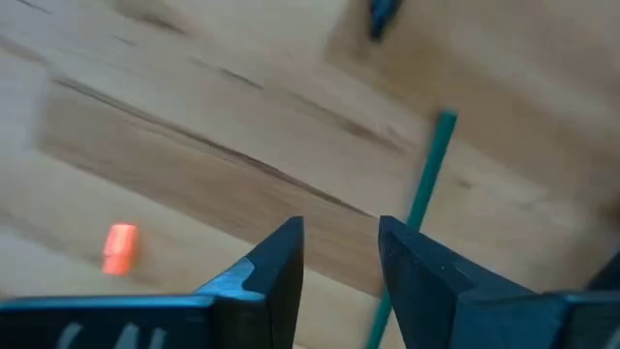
Input: I'm curious how wide the orange eraser is.
Output: 0.6 in
Input: Distance of the orange eraser from the lens?
Output: 6.5 in
Input: Please report the distance between the lens and the green pencil.
Output: 6.4 in
